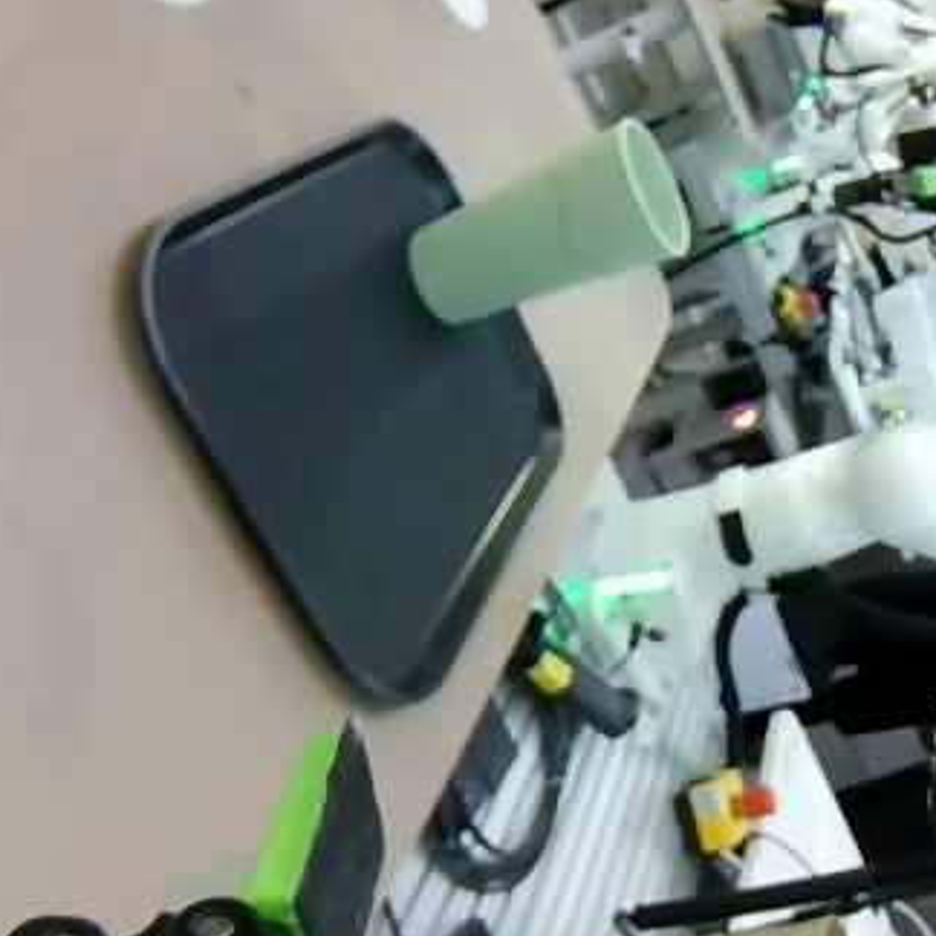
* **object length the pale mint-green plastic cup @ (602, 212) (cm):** 17.3
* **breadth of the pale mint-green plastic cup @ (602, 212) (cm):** 6.9
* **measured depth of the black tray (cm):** 56.5
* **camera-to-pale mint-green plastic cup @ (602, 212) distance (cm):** 59.3
